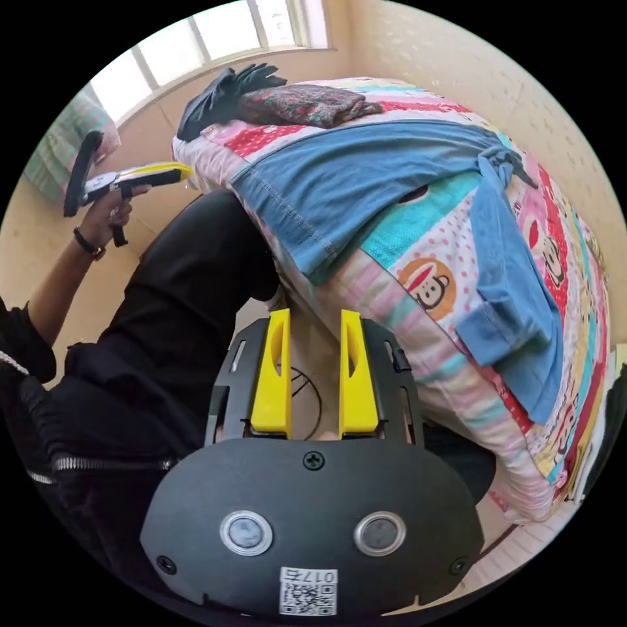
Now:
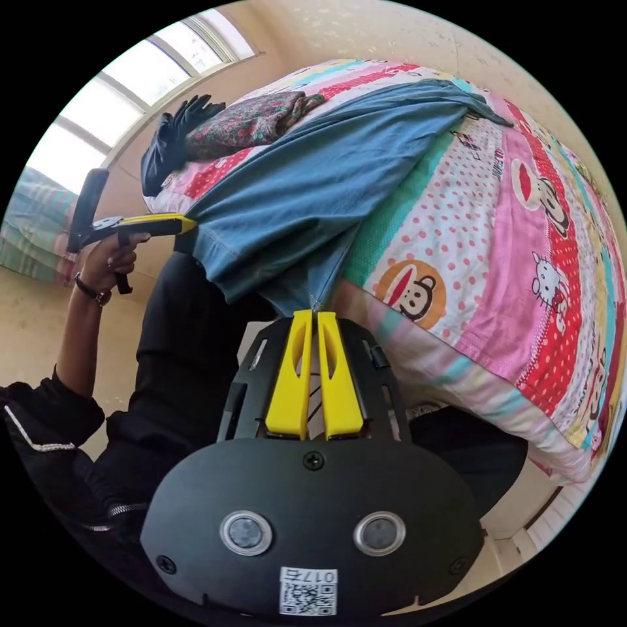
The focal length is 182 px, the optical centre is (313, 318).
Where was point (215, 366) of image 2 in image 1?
[204, 316]
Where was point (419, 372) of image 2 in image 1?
[416, 365]
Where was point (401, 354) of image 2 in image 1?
[405, 344]
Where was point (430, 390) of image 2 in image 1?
[420, 386]
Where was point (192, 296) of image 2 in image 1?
[203, 237]
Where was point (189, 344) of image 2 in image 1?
[184, 283]
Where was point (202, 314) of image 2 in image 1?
[208, 258]
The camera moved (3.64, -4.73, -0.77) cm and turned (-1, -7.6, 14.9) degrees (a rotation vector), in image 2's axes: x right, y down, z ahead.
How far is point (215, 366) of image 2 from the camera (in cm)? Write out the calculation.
Same point in image 1: (204, 316)
Lens distortion: too large to triangulate
Depth by eye ≈ 25.7 cm
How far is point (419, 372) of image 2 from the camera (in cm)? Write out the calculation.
Same point in image 1: (416, 365)
Lens distortion: too large to triangulate
Depth by eye ≈ 18.3 cm
